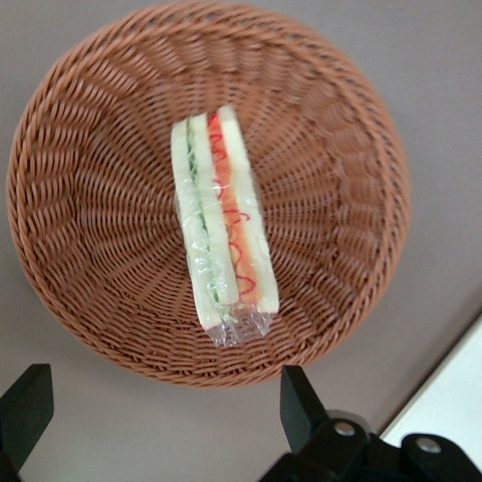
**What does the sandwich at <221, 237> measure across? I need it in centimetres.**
5.0 cm.

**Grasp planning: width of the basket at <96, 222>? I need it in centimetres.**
29.0 cm.

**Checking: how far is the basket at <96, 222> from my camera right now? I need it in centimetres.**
33.6 cm.

